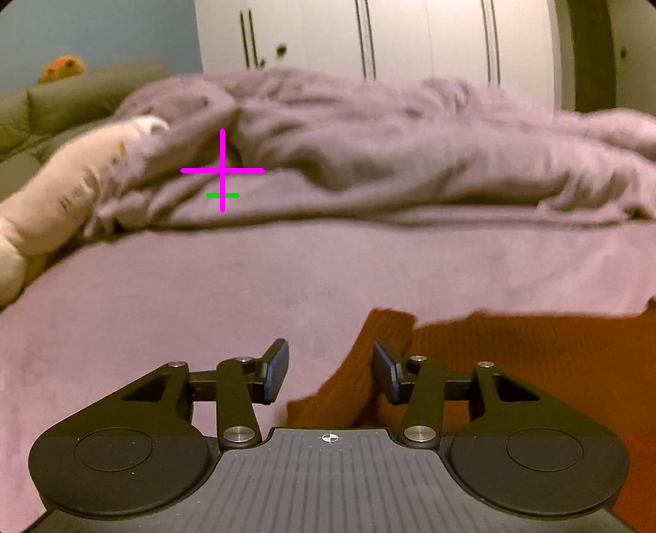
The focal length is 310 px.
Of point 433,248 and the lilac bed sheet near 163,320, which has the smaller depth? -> the lilac bed sheet near 163,320
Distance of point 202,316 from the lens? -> 27 cm
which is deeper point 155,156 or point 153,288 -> point 155,156
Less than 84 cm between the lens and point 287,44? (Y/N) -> N
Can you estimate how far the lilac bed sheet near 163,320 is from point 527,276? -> 36 cm
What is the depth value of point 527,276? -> 26 cm
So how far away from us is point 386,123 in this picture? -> 42 cm
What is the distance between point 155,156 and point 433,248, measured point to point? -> 45 cm
